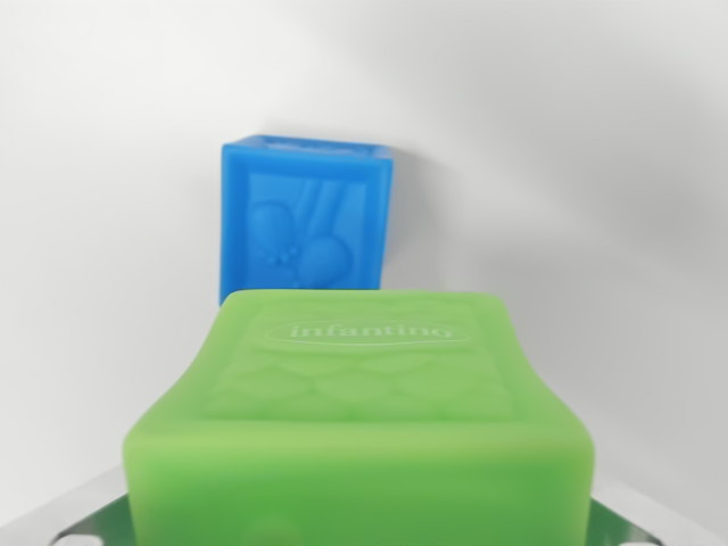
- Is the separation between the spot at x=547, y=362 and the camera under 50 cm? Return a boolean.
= True
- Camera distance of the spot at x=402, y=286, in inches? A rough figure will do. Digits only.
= 10
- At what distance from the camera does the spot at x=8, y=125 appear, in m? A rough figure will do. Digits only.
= 0.23
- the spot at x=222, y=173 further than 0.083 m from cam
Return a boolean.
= True
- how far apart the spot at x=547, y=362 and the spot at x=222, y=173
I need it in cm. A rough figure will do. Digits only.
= 16
